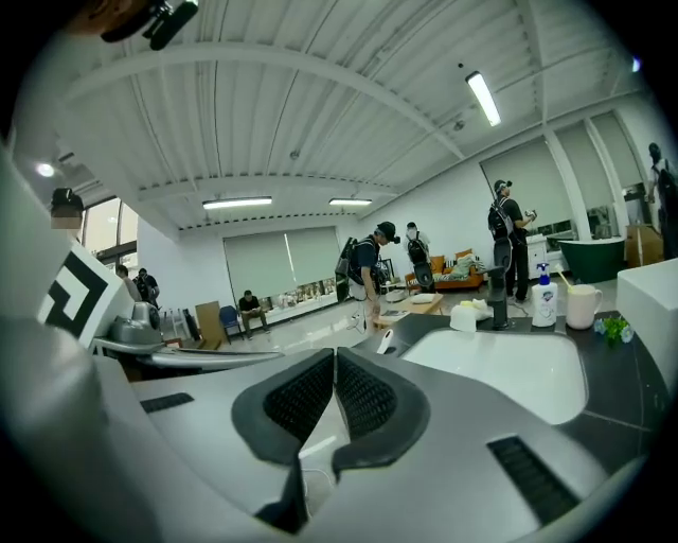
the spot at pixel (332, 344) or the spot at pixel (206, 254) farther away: the spot at pixel (206, 254)
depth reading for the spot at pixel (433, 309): 5 feet
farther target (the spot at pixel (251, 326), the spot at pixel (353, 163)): the spot at pixel (251, 326)
